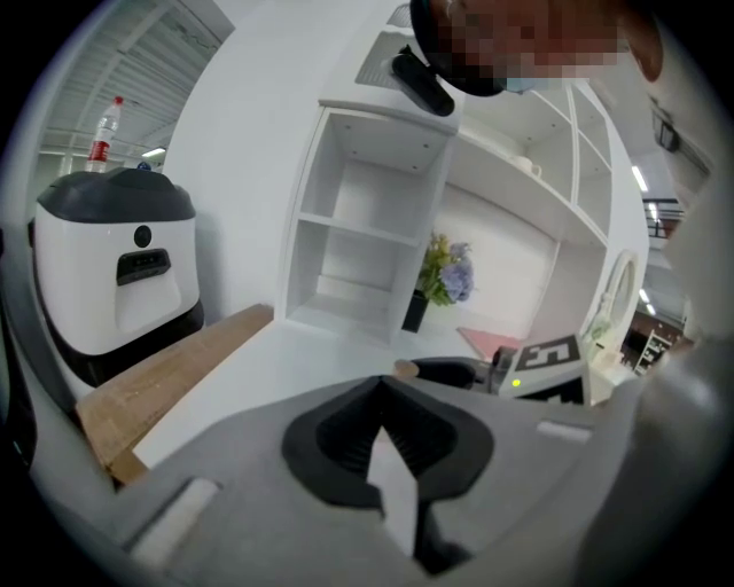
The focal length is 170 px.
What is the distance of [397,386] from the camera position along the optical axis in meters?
0.088

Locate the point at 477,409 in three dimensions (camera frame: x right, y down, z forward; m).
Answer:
(0.048, 0.052, 0.061)

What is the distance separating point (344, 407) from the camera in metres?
0.068

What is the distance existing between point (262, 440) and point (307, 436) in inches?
0.64

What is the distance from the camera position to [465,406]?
0.065 meters

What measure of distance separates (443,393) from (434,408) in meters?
0.022

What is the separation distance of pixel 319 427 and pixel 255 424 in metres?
0.027

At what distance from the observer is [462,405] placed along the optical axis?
67mm

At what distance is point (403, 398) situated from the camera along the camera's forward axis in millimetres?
80

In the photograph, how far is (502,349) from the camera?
0.153 metres

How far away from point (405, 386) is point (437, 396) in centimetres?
1.8

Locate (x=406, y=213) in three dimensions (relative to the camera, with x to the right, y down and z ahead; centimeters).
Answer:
(17.4, -36.4, 74.5)

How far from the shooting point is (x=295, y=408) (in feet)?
0.214

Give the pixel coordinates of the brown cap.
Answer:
(405,370)

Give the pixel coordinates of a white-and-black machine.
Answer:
(116, 275)

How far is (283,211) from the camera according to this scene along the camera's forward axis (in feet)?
2.424
